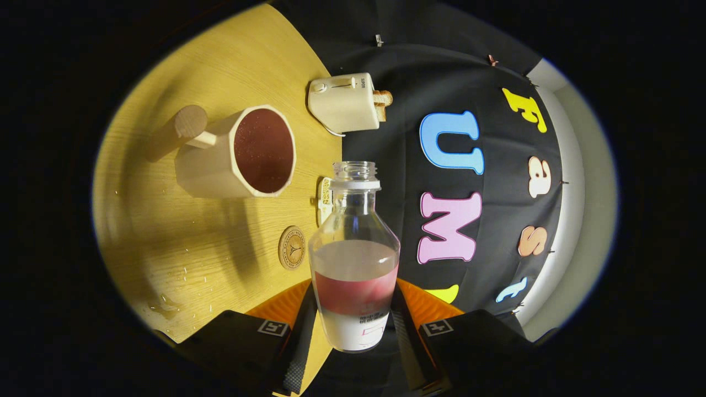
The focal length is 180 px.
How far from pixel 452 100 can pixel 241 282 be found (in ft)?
3.291

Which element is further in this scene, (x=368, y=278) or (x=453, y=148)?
(x=453, y=148)

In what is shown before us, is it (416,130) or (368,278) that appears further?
(416,130)

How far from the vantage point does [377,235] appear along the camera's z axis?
0.106m

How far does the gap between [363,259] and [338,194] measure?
45mm

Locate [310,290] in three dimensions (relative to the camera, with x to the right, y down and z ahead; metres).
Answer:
(-0.036, 0.074, 0.119)

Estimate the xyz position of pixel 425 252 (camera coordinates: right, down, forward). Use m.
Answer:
(0.288, 0.226, 0.707)

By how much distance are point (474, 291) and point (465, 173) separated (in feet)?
2.214

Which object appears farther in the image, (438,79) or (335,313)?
(438,79)

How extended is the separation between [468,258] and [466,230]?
0.501 feet

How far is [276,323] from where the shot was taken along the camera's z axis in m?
0.067

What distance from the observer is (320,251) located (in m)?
0.103

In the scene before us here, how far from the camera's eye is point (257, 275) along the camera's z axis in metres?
0.216

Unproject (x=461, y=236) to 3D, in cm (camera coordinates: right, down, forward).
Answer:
(44.2, 14.9, 67.3)

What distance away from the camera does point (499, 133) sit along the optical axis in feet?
1.938

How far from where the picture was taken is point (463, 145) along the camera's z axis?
2.093 ft

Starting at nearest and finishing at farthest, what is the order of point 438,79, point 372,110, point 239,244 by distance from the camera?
1. point 239,244
2. point 372,110
3. point 438,79

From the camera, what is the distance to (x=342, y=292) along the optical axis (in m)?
0.097

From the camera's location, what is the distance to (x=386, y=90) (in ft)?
2.183

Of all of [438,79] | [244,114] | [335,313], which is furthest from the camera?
[438,79]

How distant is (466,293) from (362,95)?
3.359 ft

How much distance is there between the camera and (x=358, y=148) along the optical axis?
2.344ft

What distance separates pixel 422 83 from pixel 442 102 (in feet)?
0.487
